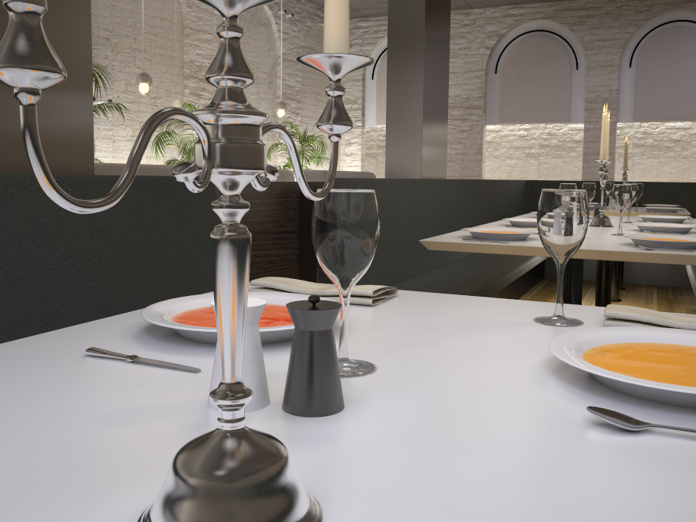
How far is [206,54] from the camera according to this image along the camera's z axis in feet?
28.0

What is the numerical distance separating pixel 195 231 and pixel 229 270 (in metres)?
1.66

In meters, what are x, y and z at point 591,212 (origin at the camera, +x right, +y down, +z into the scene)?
(1.97, -0.39, 5.45)

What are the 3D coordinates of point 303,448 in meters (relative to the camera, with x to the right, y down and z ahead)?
(-0.04, 0.17, 0.62)

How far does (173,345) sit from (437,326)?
1.39ft

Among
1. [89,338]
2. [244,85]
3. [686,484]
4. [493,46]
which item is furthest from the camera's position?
[493,46]

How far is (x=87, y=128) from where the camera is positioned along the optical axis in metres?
2.26

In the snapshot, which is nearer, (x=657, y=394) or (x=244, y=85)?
(x=244, y=85)

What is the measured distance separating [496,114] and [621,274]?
228 inches

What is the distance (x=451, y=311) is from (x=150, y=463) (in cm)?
76

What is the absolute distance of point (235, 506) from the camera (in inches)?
17.6

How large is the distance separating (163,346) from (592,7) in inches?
439

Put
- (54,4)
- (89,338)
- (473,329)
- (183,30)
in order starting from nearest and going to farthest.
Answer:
(89,338) < (473,329) < (54,4) < (183,30)

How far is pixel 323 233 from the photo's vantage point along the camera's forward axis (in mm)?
826

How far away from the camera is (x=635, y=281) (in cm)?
662

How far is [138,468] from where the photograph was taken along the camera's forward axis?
0.58 meters

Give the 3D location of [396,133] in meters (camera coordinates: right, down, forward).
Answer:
(0.39, -1.03, 5.46)

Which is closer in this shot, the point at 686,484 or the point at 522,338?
the point at 686,484

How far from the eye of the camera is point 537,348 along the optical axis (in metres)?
0.99

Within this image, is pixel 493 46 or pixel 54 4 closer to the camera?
pixel 54 4

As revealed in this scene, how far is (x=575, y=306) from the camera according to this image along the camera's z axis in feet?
4.31

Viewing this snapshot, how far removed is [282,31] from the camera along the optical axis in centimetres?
943

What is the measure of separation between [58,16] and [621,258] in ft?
6.68
